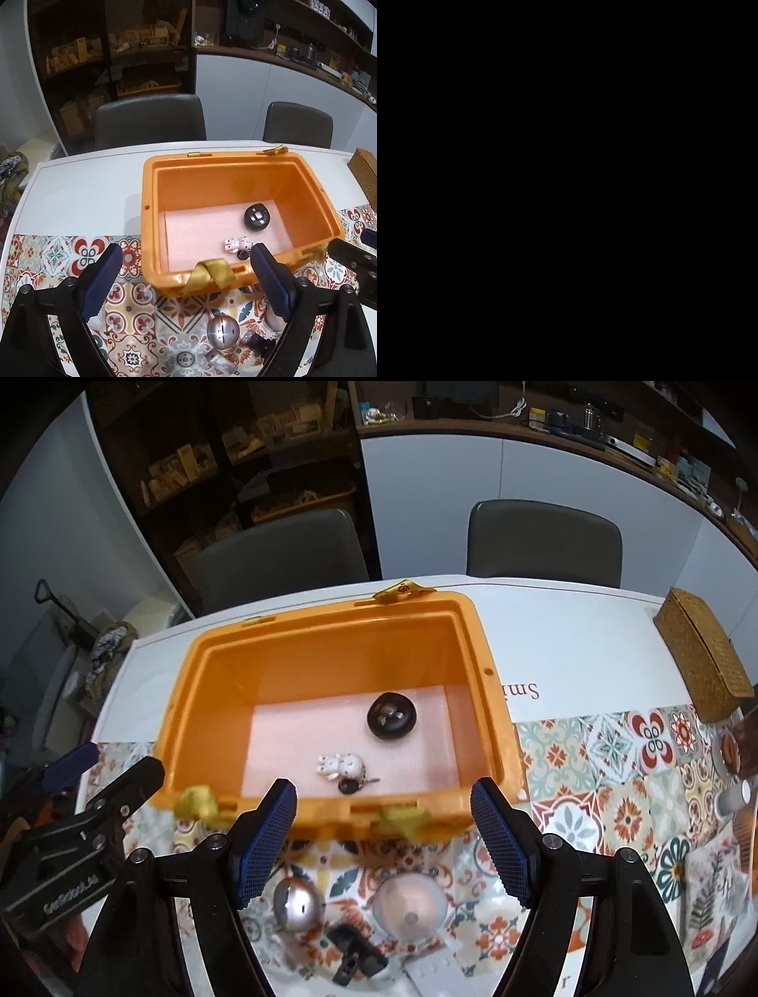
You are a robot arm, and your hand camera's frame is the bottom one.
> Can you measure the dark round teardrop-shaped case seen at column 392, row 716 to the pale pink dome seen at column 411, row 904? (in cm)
Roughly 19.5 centimeters
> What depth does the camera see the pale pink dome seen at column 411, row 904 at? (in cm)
Roughly 22.1 centimeters
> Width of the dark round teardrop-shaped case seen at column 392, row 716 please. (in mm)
Roughly 52 millimeters
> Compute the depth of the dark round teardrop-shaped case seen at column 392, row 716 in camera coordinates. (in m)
Roughly 0.315 meters
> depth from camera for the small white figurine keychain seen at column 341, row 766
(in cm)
Roughly 29.4 centimeters
